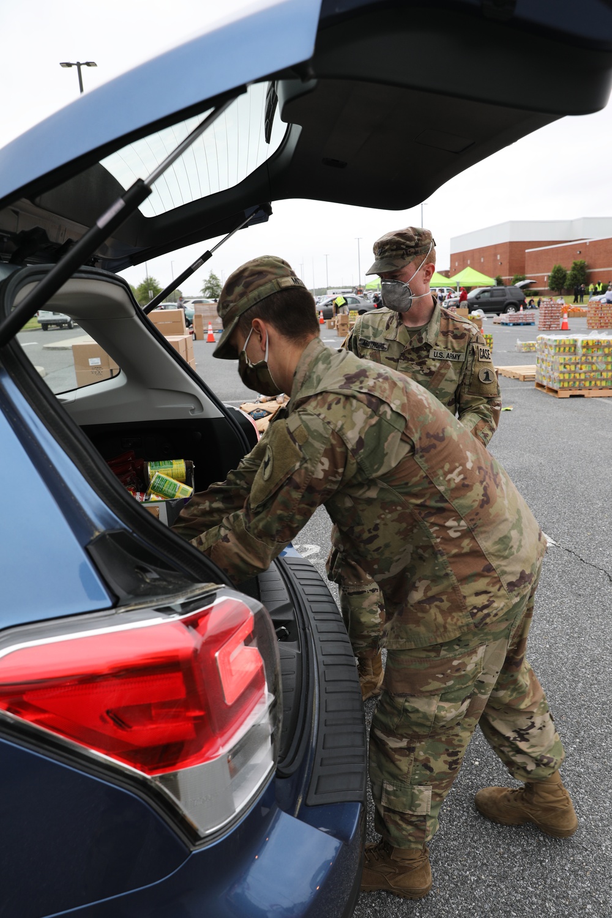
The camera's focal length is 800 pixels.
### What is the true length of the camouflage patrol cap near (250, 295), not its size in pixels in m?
Maybe 0.33 meters.

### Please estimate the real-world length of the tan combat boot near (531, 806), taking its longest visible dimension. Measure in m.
I'd guess 0.34 meters.

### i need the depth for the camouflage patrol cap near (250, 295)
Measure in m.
Somewhere near 2.23 meters.

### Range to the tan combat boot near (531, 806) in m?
Around 2.67 meters.

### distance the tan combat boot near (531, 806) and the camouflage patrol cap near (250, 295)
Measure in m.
It comes to 1.90 meters.

